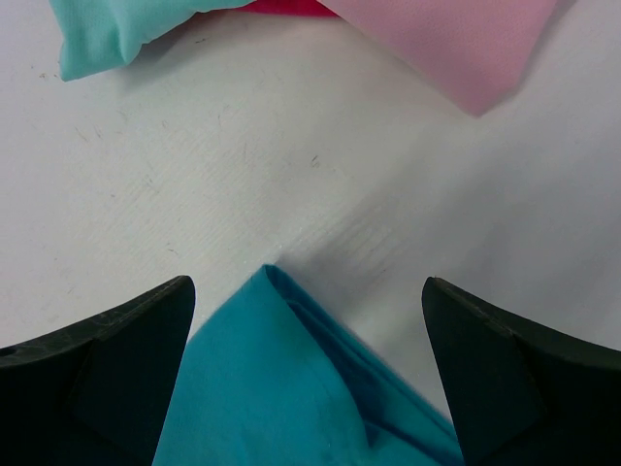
1. aim check on the pink cloth at <471, 46>, tolerance 0.04 m
[A] Yes
[B] No
B
2. Relative to the hand, does the teal cloth at <278, 388> fall on the left or right?
[A] right
[B] left
B
3. How far ahead along the tool axis is the pink cloth at <471, 46> from the TCP?
[A] 0.04 m
[B] 0.07 m
B
4. Looking at this photo, what's the depth of the teal cloth at <278, 388>?
[A] 0.20 m
[B] 0.38 m
A
